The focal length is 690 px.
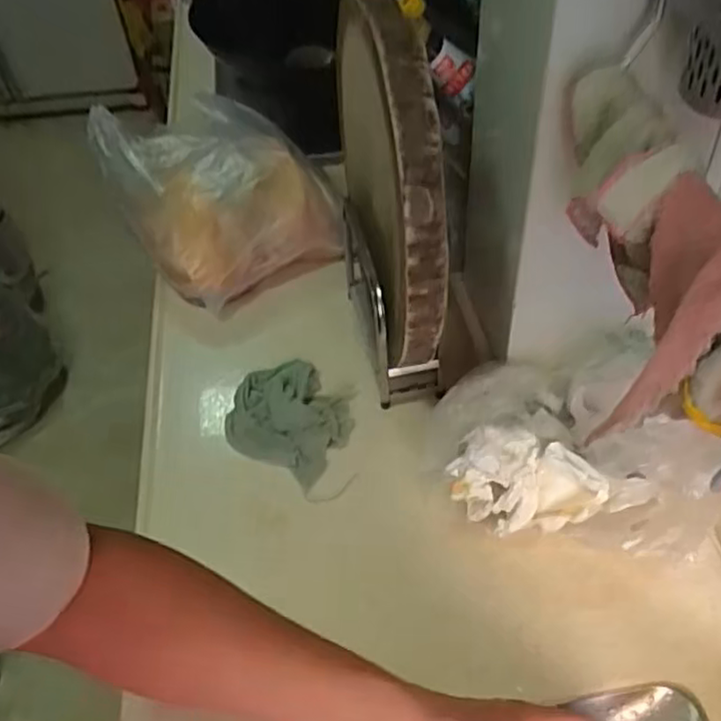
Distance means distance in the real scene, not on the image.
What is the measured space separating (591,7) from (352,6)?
0.229 m

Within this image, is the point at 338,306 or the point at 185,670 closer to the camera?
the point at 185,670

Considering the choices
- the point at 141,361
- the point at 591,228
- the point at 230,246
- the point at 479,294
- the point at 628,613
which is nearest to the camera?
the point at 591,228

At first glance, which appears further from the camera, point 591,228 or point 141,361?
point 141,361

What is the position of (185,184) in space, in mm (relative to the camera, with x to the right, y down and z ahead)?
(-234, -233, 985)

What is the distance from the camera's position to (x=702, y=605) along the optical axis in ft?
2.010

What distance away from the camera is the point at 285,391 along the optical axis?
0.823 m

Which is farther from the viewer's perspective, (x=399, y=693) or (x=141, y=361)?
(x=141, y=361)

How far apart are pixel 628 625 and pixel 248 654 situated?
15.38 inches

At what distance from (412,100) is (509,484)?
14.04 inches

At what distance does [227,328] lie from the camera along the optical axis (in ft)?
3.122

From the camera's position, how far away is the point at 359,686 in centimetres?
39.7

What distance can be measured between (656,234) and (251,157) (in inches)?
28.58

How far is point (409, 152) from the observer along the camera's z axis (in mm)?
600

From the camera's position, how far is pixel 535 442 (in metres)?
0.697

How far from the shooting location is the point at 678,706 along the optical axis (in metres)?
0.577

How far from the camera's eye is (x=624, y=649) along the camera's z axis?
1.969 ft

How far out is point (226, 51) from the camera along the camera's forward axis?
1.203 metres

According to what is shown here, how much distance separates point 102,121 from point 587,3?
74.6 cm

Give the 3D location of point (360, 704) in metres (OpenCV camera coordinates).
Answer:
(-0.001, 0.206, 0.393)

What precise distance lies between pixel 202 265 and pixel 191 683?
64.1 cm

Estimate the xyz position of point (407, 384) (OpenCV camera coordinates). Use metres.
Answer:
(0.058, 0.031, 0.826)

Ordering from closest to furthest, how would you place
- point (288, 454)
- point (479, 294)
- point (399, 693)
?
point (399, 693)
point (288, 454)
point (479, 294)
